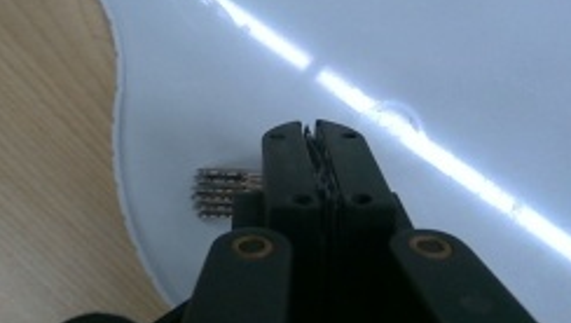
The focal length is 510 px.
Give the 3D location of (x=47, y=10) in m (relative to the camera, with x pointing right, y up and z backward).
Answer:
(-0.081, 0.052, -0.168)

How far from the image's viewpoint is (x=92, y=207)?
6.61 inches

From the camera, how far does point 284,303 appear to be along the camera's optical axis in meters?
0.062

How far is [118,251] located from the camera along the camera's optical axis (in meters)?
0.168

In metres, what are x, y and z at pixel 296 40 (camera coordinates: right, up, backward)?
(0.003, 0.038, -0.158)

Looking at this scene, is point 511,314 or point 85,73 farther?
point 85,73

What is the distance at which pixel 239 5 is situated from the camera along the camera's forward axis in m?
0.158

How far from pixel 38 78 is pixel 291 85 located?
86mm

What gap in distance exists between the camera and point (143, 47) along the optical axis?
15.6 cm

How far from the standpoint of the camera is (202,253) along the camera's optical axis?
0.508 ft

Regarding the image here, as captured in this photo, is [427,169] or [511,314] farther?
[427,169]

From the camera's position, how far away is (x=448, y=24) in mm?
158

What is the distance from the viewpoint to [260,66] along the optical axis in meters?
0.158

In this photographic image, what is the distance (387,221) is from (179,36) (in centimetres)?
10.1

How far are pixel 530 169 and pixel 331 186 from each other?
92 mm

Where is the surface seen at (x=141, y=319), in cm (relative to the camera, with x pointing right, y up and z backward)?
(-4.8, -5.2, -16.8)

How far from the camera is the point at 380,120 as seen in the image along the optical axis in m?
0.158

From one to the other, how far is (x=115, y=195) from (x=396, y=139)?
3.66 inches

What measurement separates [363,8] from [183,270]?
0.322ft
